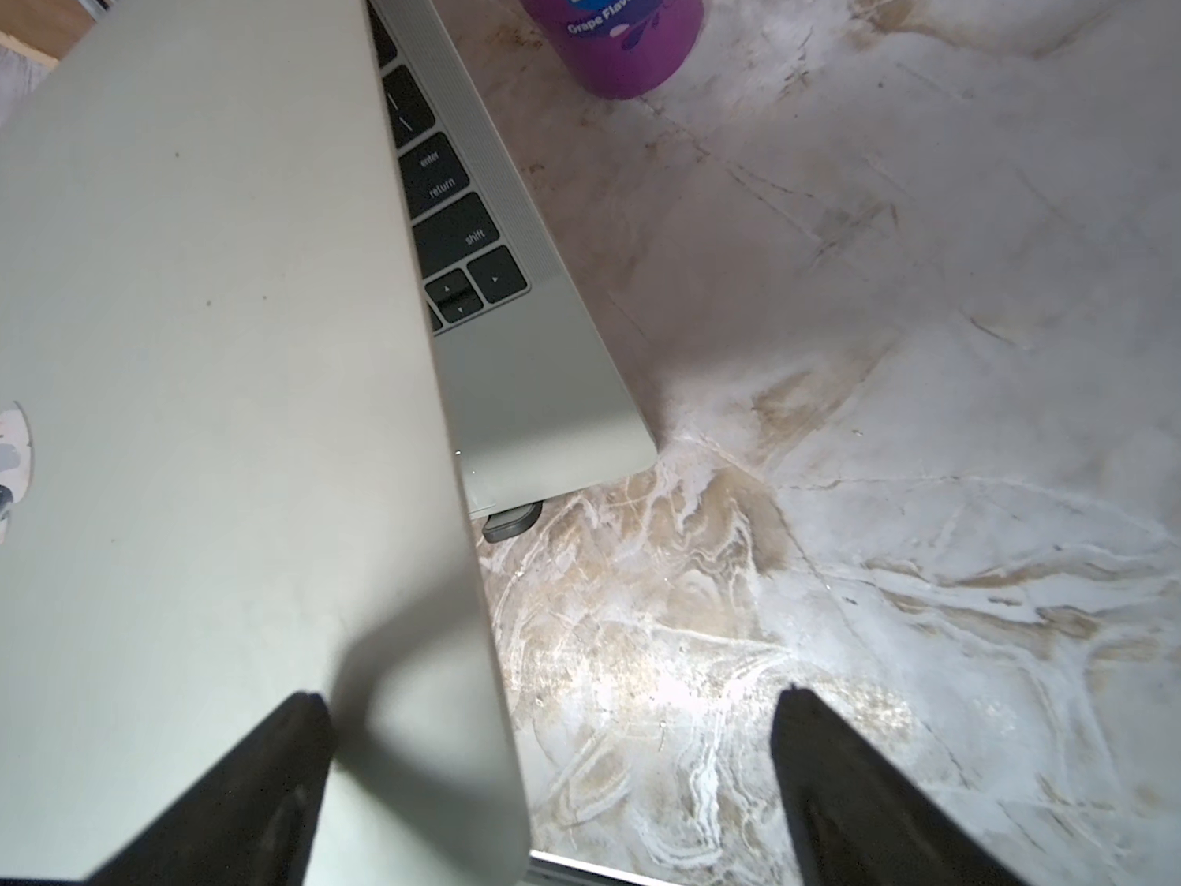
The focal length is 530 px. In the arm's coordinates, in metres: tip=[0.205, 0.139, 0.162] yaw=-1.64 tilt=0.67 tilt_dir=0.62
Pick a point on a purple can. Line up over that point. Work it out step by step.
Purple can: pixel (616, 18)
Where the gripper would land: (715, 553)
Error right in the picture ≈ -0.023 m
Error up in the picture ≈ 0.190 m
Picture right, in the arm's axes = (cos(yaw), sin(yaw)) = (cos(-1.64), sin(-1.64)) = (-0.069, -0.998)
Picture up, in the arm's axes = (-sin(yaw), cos(yaw)) = (0.998, -0.069)
Move = error right * picture right + error up * picture up = -0.023 * (-0.069, -0.998) + 0.190 * (0.998, -0.069) = (0.191, 0.010) m
Goal = tip + move = (0.205, 0.139) + (0.191, 0.010) = (0.396, 0.149) m
Length of the move = sqrt(0.191^2 + 0.010^2) = 0.191 m
Lined up to begin with (within 0.02 m)? 0.191 >= 0.02, so no
